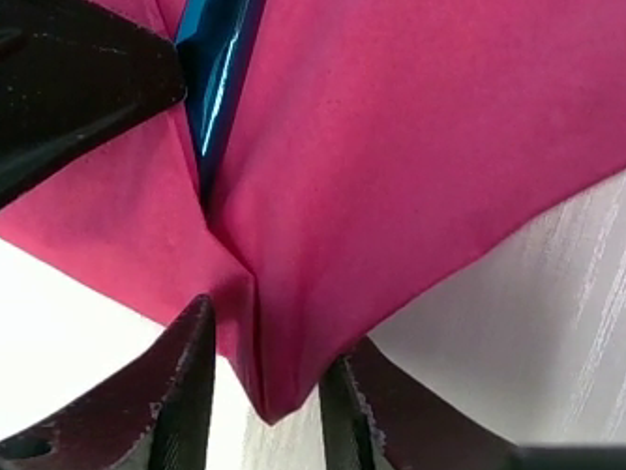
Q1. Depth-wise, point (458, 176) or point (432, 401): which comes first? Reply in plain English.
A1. I'd say point (432, 401).

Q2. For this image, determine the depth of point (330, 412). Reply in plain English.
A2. The camera is 11.6 cm from point (330, 412).

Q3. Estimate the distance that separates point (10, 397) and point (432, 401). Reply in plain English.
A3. Just about 14.2 cm.

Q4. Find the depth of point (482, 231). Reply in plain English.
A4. Approximately 13.5 cm.

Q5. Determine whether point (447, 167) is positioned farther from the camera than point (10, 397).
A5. No.

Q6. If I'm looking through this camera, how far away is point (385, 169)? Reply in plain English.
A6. Around 13.7 cm.

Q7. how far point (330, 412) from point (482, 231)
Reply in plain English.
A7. 4.4 cm

